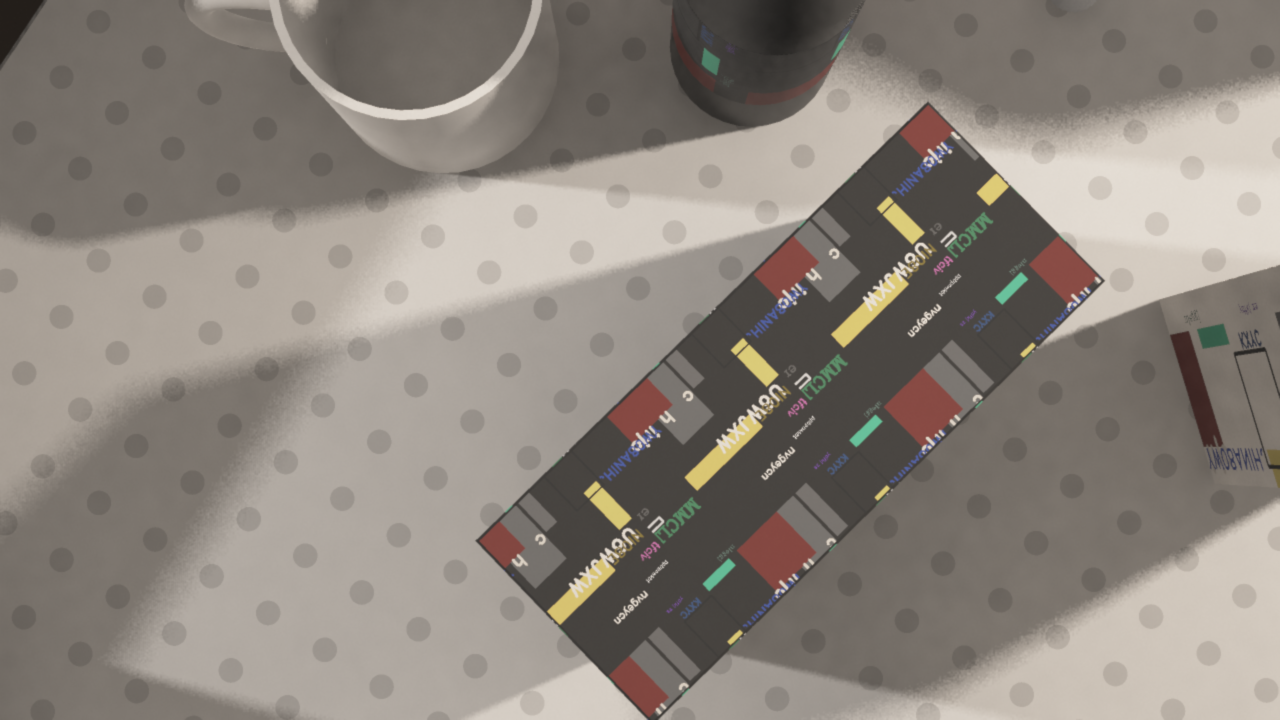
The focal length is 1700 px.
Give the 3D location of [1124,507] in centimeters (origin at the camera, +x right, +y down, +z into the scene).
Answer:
(17.6, 5.4, 61.9)

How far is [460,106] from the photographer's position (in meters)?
0.524

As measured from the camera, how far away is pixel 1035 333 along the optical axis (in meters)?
0.423

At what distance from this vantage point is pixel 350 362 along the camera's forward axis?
622mm

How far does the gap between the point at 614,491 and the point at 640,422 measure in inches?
0.72

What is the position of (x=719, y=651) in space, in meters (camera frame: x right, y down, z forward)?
(0.020, 0.072, 0.419)

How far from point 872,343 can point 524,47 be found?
0.166 m

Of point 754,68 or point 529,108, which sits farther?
point 529,108

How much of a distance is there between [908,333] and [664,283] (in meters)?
0.209

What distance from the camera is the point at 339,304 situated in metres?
0.623

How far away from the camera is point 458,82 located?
62.3 cm

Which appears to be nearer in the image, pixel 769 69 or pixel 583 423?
pixel 769 69

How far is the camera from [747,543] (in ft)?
1.379

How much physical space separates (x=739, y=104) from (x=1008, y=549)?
0.617ft

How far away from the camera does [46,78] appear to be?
627 millimetres

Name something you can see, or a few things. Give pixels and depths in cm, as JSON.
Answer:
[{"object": "box", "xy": [789, 412], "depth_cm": 42.2}]

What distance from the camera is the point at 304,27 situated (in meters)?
0.566

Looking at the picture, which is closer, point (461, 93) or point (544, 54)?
point (544, 54)
